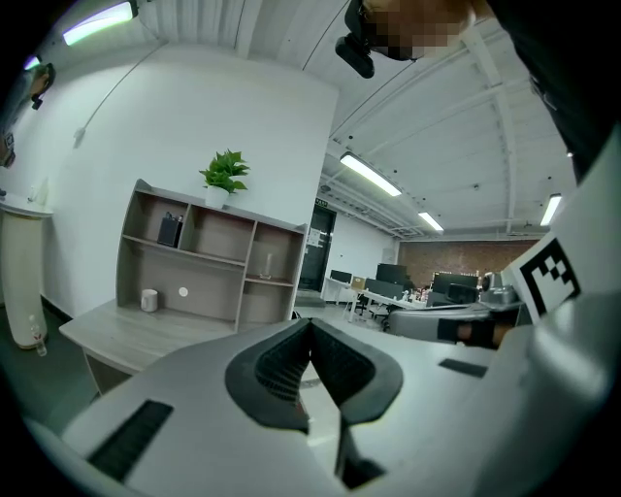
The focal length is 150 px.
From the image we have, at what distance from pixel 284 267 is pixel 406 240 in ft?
18.107

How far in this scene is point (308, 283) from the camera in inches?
155.37

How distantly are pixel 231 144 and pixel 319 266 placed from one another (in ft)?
11.974

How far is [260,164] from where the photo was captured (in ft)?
2.511

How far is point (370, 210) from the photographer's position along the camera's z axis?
12.511 ft

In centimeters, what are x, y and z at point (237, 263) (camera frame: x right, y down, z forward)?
(-32.5, 6.6, 60.6)

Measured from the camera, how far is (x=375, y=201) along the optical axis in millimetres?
3227

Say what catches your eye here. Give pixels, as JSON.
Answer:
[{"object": "desk", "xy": [127, 334]}]

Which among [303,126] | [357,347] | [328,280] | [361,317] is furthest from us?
[328,280]

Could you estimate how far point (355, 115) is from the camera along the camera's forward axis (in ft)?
4.509

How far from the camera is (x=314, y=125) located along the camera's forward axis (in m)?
0.920

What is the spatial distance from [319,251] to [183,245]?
364.1 centimetres

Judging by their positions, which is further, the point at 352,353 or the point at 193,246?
the point at 193,246

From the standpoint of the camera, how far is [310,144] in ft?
2.974

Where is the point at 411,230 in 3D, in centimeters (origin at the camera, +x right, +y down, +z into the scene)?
(344.7, -61.8, 439.5)

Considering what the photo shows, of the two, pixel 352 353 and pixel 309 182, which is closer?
pixel 352 353

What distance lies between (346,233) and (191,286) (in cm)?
405.7

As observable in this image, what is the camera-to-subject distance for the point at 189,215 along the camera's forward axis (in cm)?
53.1
